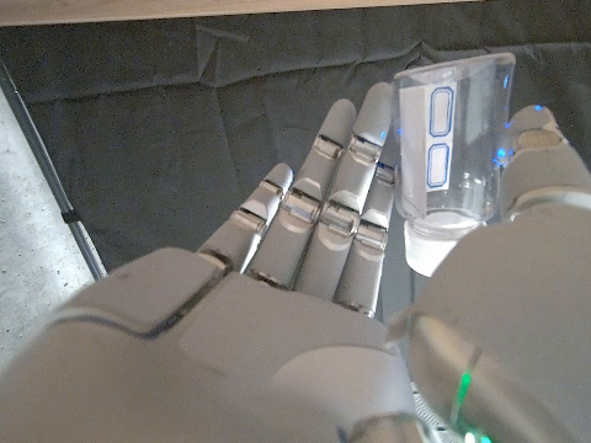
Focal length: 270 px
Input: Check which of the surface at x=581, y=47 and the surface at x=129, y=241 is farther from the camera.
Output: surface at x=129, y=241
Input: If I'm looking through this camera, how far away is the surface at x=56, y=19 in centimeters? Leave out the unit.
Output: 50.2
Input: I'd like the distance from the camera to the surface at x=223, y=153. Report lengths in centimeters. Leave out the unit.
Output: 60.0
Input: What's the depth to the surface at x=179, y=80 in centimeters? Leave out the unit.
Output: 56.4
